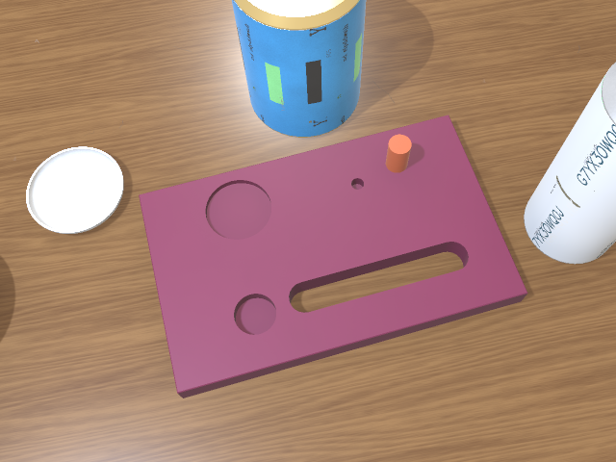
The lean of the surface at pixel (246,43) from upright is 1°.
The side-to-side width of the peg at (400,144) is 1.3 cm.
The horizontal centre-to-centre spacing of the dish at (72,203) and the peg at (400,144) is 20.0 cm.
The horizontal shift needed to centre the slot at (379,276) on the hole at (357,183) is 6.1 cm.
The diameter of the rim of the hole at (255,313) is 2.4 cm.
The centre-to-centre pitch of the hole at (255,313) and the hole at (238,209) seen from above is 6.6 cm.
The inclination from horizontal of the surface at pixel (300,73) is 90°.
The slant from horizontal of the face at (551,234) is 90°.
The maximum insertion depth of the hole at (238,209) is 0.4 cm.
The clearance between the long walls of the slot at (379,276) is 1.8 cm.
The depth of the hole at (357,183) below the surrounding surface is 0.7 cm.
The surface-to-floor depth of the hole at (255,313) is 0.8 cm.
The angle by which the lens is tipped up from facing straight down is 24°.
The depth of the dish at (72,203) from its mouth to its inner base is 0.7 cm.
